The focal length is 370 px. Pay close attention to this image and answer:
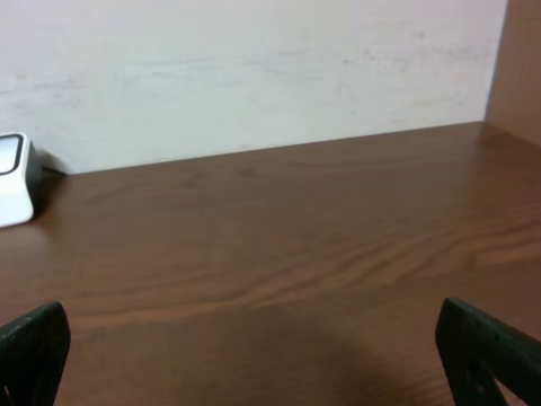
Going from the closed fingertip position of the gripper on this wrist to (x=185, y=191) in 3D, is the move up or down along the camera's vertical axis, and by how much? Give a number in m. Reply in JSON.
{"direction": "up", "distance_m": 0.051}

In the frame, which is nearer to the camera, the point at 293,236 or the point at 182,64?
the point at 293,236

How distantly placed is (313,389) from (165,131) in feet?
1.459

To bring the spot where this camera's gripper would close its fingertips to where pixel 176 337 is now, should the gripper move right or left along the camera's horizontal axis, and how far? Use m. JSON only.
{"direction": "left", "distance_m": 0.073}

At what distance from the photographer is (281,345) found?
0.957 ft

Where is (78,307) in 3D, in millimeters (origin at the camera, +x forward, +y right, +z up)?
(332, -181, -98)

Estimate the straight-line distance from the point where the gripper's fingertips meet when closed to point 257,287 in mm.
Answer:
259

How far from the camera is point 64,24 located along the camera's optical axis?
471mm

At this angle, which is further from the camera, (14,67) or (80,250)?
(14,67)

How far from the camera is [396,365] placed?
0.274 meters

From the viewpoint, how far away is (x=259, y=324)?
0.312 m

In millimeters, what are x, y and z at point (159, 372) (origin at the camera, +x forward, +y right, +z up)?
(273, -85, -129)

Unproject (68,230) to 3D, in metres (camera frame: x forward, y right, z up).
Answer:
(0.444, -0.255, -0.035)

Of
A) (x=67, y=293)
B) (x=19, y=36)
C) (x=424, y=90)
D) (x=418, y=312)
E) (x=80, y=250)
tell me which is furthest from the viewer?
(x=424, y=90)

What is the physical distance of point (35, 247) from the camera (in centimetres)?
41.6

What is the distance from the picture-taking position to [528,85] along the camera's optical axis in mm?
586

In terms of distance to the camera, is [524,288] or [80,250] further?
[80,250]

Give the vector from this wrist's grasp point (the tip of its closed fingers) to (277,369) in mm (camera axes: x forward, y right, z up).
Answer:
(179, 11, -90)

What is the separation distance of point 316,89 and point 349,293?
366 mm

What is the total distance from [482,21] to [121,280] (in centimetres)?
65.1

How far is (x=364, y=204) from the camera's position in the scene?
1.541 ft

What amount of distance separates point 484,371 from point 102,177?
588 millimetres

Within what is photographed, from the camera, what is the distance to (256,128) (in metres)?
0.602

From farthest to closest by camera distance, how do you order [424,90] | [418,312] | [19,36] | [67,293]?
[424,90]
[19,36]
[67,293]
[418,312]

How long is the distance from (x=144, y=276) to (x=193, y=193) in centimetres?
17.4

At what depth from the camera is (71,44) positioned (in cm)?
48.5

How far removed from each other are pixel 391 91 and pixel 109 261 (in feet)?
1.662
